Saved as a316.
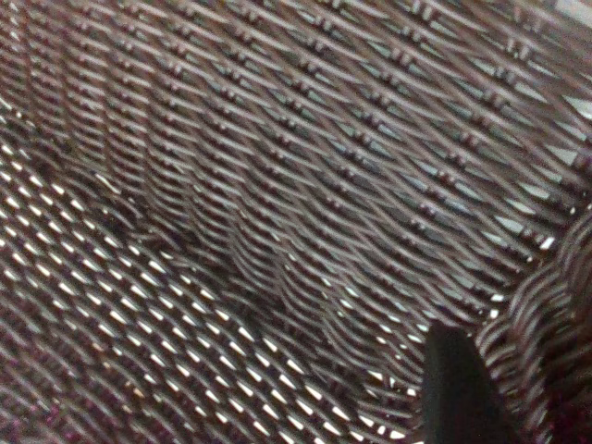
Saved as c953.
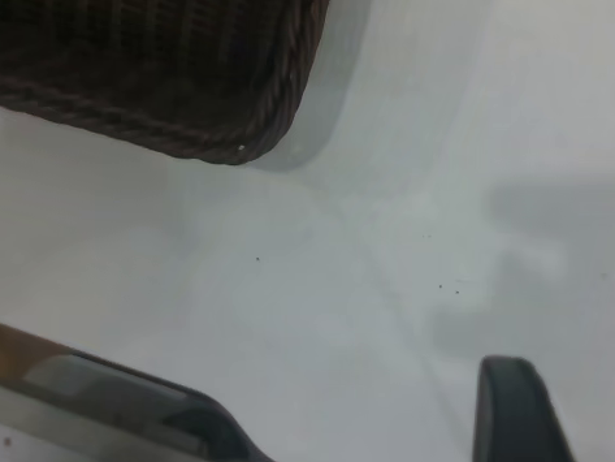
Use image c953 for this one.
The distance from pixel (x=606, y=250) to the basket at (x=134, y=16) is 29 centimetres.
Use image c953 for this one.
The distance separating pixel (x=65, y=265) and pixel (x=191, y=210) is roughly 9 centimetres.
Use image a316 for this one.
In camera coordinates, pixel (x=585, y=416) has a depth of 12 centimetres.
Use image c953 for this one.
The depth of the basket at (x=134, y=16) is 45 centimetres.
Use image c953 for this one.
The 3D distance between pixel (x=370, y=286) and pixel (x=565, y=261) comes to 11 centimetres.
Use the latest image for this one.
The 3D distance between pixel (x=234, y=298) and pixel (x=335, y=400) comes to 8 centimetres.
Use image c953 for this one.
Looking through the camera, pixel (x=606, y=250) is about 43 centimetres away.
